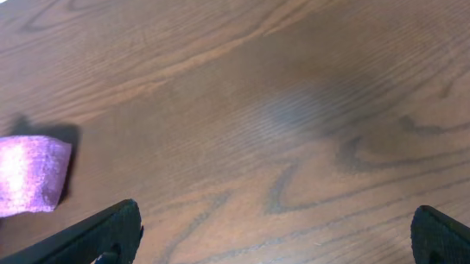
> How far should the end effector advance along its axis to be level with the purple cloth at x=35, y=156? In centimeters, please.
About 22.1cm.
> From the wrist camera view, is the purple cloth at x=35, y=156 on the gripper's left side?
Yes.
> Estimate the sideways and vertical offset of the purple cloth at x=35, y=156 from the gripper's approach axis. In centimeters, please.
29.7cm left, then 11.1cm down.
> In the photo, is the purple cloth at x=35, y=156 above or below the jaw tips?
Above.
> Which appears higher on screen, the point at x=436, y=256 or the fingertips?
The fingertips.
